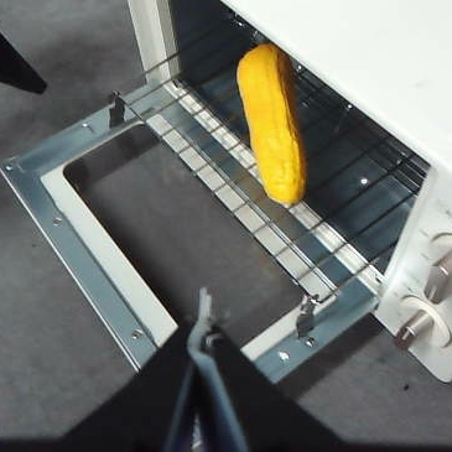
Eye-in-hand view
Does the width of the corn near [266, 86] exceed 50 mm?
No
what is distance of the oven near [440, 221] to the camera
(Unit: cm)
Roughly 27.2 cm.
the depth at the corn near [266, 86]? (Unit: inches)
15.6 in or so.
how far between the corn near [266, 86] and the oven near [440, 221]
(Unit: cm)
Roughly 17.3 cm in a straight line.
